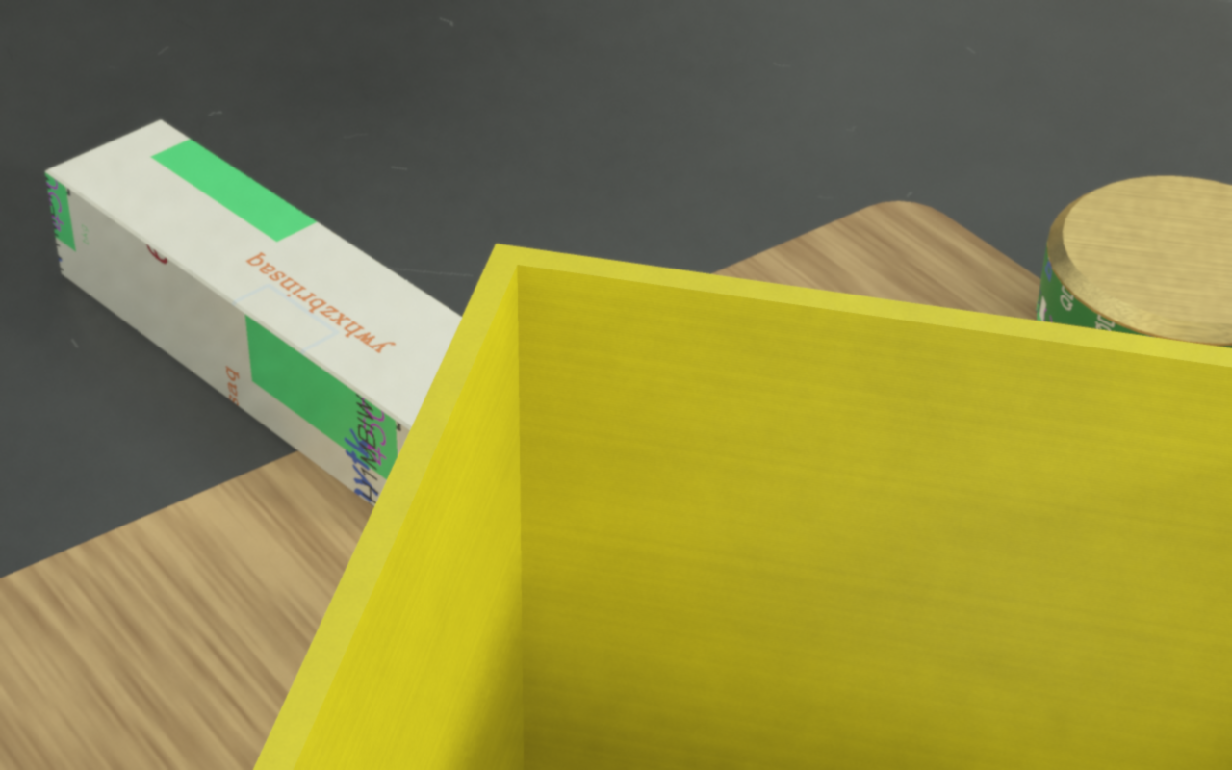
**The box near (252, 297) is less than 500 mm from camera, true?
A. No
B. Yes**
A

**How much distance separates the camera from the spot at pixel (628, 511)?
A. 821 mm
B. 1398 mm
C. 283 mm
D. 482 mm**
D

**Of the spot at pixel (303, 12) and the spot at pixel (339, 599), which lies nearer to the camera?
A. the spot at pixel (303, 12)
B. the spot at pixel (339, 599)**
B

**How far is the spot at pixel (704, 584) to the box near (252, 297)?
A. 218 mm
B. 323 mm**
A

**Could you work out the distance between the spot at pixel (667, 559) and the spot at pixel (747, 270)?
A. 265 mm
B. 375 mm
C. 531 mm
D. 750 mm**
A

